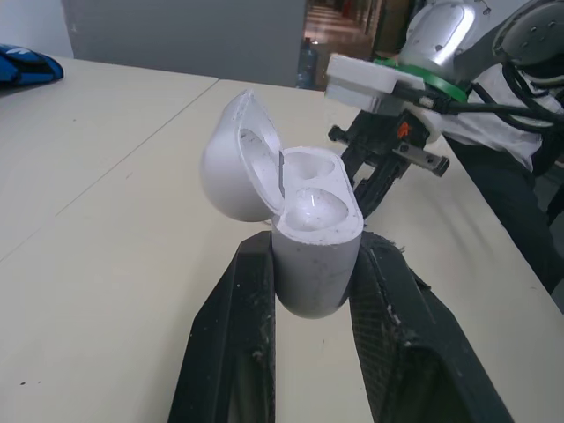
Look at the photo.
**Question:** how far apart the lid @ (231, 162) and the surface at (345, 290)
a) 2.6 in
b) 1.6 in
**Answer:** b

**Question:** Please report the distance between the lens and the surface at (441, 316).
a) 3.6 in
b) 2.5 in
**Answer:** b

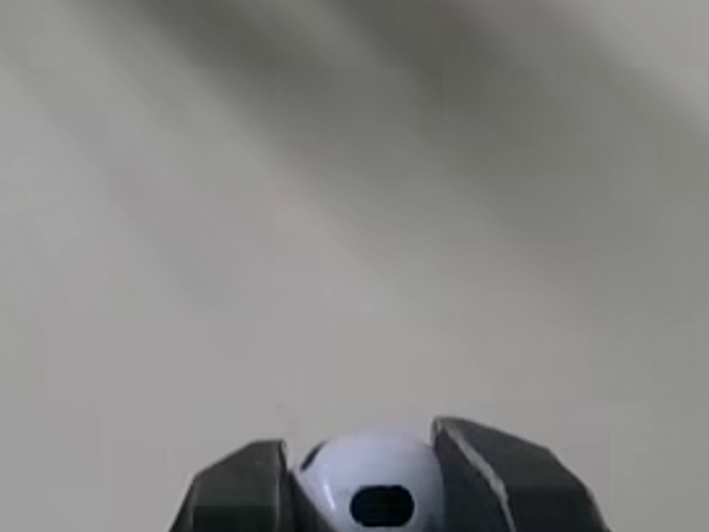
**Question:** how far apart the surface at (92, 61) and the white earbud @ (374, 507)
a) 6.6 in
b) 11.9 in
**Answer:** a

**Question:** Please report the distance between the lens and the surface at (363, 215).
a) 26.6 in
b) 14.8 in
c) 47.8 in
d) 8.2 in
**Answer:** d

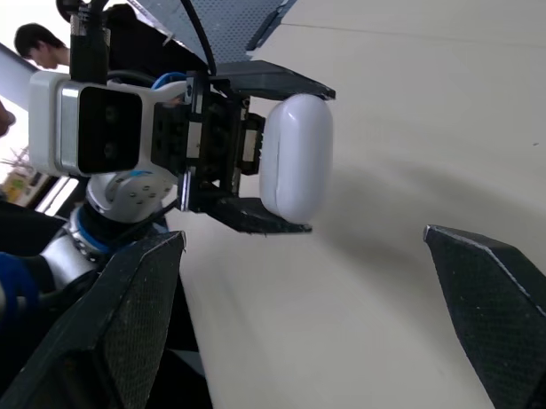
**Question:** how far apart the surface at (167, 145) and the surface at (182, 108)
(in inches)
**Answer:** 0.9 in

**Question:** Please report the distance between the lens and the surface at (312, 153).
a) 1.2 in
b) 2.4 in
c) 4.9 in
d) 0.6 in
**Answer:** c

